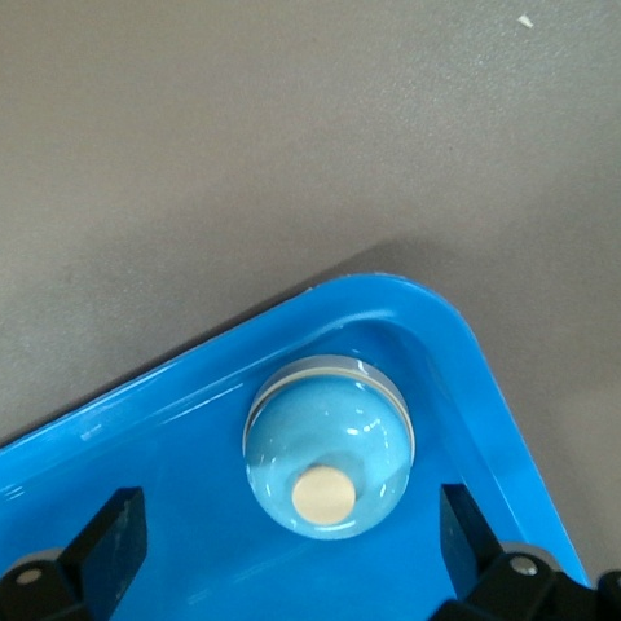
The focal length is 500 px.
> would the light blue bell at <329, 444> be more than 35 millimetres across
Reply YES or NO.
YES
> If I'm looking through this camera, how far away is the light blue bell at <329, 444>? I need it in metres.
0.161
